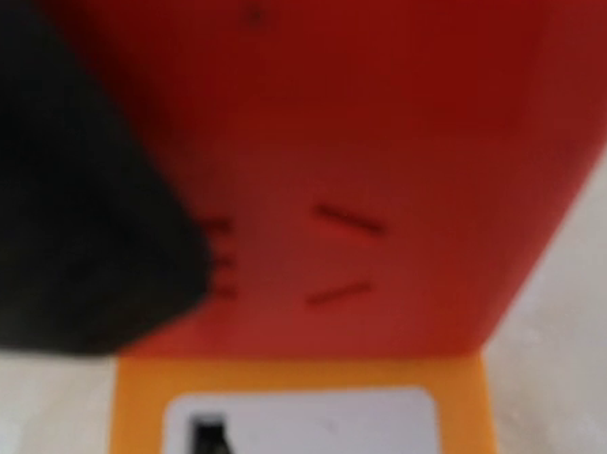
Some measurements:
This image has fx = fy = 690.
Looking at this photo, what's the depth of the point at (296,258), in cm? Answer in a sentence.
The distance between the lens and the point at (296,258) is 7.0cm.
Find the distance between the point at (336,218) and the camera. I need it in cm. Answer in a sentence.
The z-distance from the camera to the point at (336,218) is 6.2cm.
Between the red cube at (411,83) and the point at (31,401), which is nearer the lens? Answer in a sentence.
Comparing the point at (31,401) and the red cube at (411,83), the smaller distance from the camera belongs to the red cube at (411,83).
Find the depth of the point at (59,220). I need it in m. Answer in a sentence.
The point at (59,220) has a depth from the camera of 0.038m.
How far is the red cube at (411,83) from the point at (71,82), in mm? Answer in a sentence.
The point at (71,82) lies at a distance from the red cube at (411,83) of about 22mm.
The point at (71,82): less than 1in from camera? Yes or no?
No.
